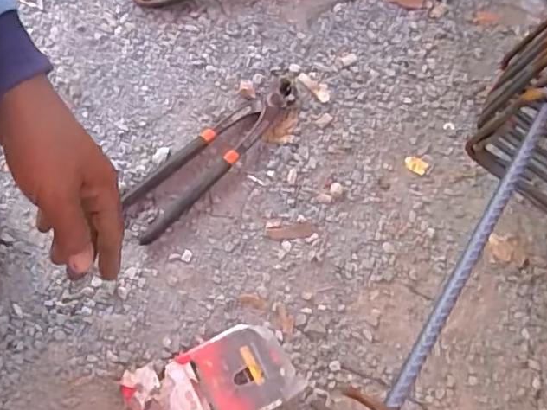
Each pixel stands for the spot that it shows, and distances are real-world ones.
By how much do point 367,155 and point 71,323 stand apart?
0.34 meters

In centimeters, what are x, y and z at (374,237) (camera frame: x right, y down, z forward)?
(9.8, 3.1, 56.3)

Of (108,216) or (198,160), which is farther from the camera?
(198,160)

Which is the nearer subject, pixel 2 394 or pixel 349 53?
pixel 2 394

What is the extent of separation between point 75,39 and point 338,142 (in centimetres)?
30.7

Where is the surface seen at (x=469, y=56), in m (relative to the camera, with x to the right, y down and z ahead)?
(0.220, -0.170, 0.638)

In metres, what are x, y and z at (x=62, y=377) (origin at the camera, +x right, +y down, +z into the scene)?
(-0.184, 0.151, 0.471)

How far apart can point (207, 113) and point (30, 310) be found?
0.845ft

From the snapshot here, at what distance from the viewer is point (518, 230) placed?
0.59m

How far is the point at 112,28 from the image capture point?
57.6 centimetres

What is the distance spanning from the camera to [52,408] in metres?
0.46

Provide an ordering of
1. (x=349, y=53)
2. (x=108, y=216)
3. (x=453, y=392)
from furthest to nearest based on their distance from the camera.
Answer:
(x=349, y=53)
(x=453, y=392)
(x=108, y=216)

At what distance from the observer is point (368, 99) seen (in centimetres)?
60.3

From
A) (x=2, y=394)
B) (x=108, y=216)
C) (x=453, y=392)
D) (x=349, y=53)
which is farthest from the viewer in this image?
(x=349, y=53)

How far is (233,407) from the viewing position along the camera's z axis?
1.591 feet

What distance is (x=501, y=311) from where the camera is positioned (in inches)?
22.15

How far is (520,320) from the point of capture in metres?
0.56

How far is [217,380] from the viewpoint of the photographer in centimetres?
48.7

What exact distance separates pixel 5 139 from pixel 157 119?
0.23 metres

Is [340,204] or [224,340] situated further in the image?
[340,204]

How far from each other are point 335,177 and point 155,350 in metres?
0.25

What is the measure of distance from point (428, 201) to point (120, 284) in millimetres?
319

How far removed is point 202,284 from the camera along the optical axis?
0.51 meters
